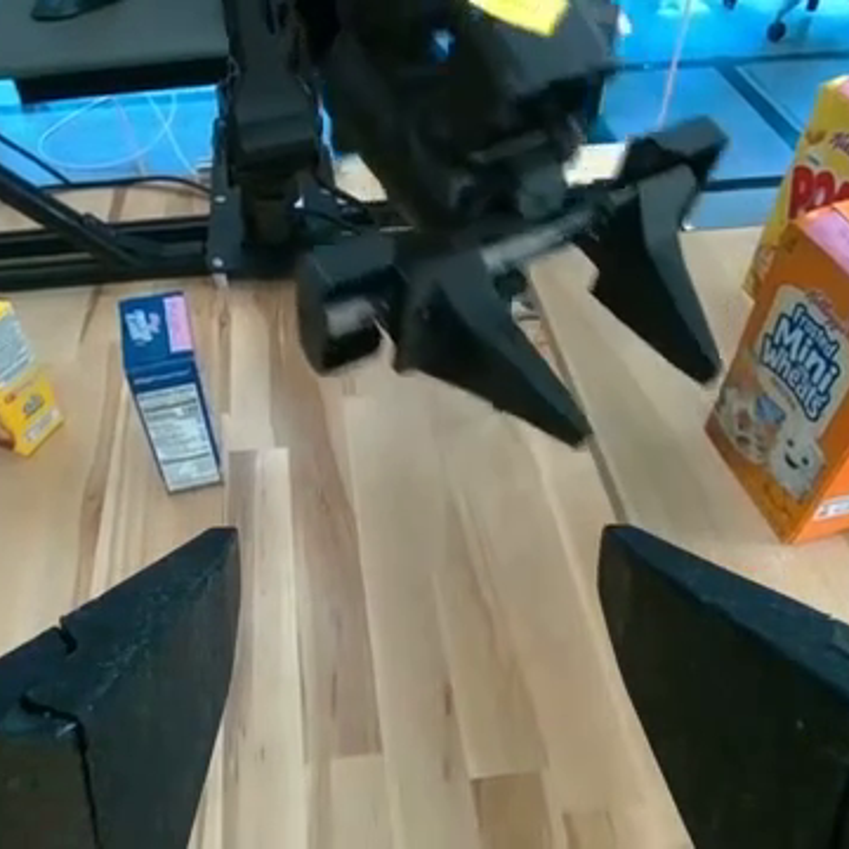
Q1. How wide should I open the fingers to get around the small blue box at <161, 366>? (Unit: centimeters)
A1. Somewhere near 4.2 cm.

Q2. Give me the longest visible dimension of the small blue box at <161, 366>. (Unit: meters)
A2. Somewhere around 0.134 m.

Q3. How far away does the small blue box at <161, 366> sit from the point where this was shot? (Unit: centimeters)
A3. Looks like 46.1 cm.

